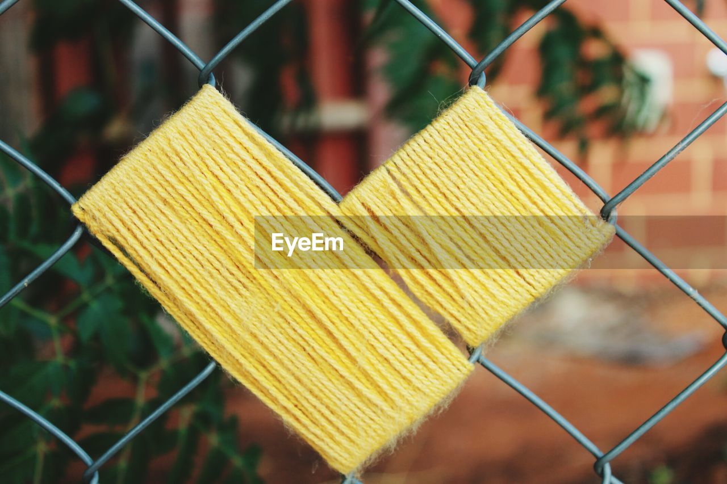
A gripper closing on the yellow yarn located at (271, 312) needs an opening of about 2.0 inches.
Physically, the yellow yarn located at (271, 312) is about 4.1 inches in length.
